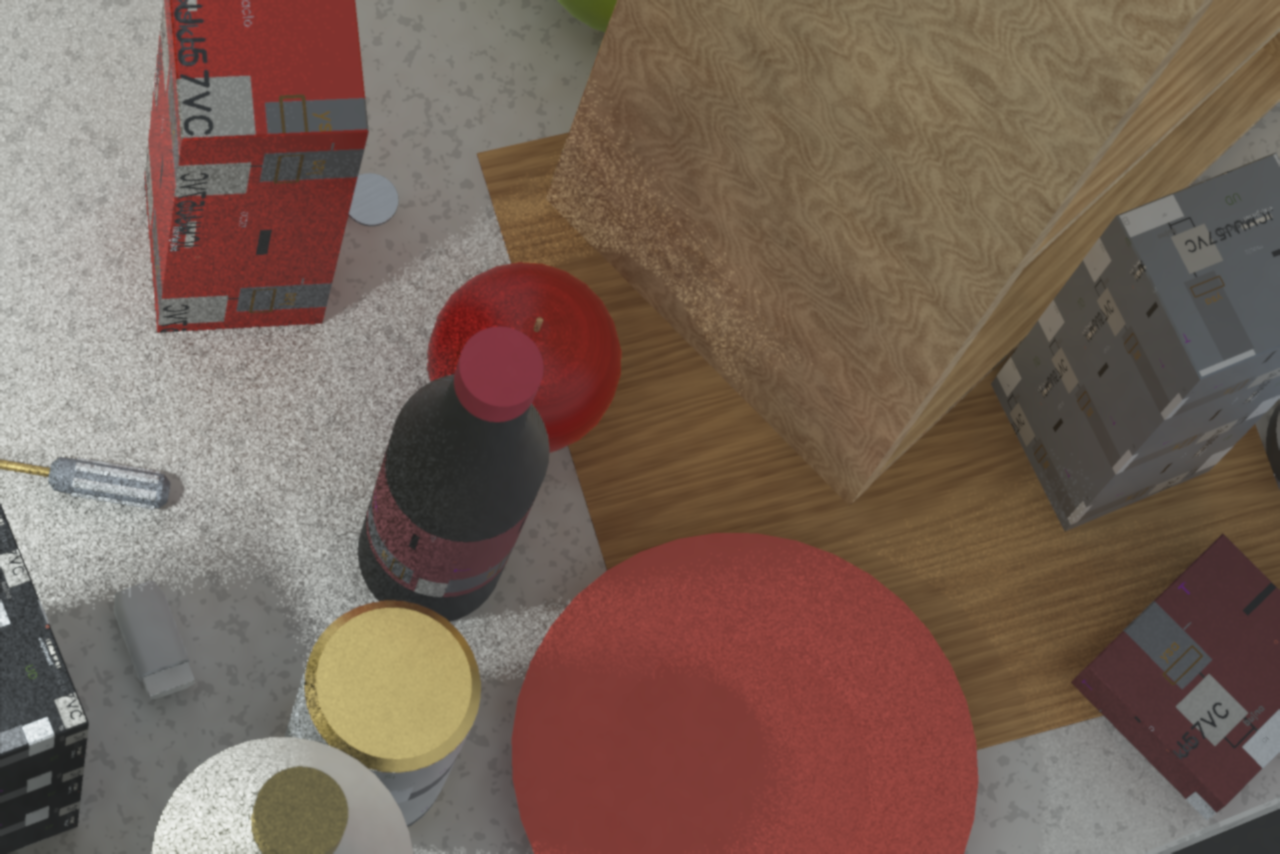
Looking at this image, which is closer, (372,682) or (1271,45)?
(372,682)

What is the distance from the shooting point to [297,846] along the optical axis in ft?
4.056

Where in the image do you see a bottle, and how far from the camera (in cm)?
(458,479), 144.1 cm

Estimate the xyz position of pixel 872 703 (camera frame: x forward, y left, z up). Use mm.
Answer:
(1600, -95, -113)

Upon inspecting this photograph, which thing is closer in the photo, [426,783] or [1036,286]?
[426,783]

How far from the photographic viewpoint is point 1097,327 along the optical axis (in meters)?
1.534

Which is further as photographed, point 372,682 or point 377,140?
point 377,140

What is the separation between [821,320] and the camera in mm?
1527

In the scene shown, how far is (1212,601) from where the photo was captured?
63.64 inches

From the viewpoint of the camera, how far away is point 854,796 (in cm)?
159.0

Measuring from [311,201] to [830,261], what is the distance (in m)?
0.199

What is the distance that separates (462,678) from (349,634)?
4.5 cm

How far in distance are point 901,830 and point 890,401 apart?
18.1 cm

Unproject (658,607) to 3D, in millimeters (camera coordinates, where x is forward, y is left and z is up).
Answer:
(1594, -8, -73)

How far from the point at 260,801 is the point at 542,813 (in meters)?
0.325

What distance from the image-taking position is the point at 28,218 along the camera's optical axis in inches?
63.71

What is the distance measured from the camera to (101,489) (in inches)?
61.90

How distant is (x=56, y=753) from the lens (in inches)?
55.42
